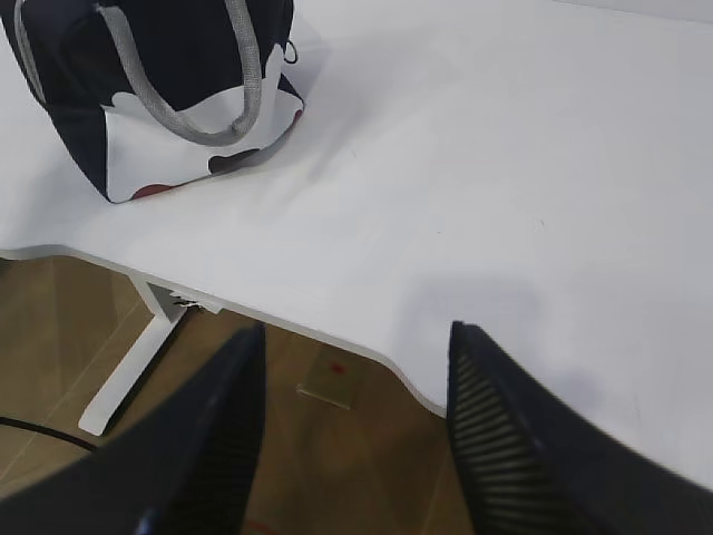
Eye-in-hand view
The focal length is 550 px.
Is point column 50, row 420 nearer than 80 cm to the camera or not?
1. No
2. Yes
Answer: 1
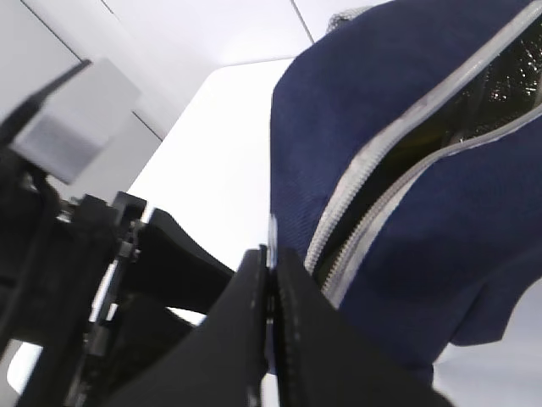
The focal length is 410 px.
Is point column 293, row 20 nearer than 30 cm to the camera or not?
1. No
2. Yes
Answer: 1
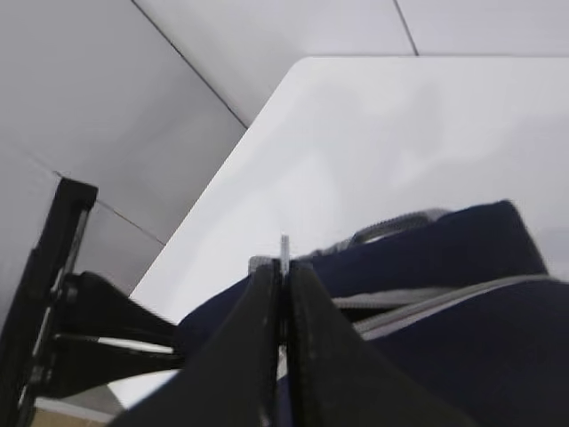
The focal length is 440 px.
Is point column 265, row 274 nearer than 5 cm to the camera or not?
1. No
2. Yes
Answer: 1
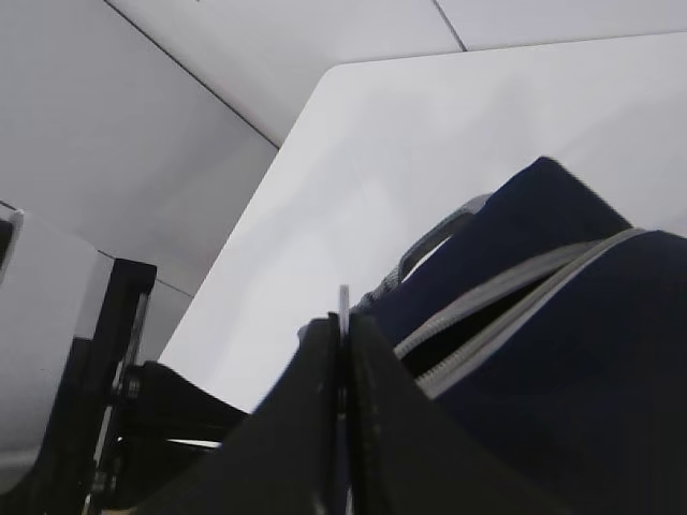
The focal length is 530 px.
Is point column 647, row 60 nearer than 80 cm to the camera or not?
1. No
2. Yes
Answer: 2
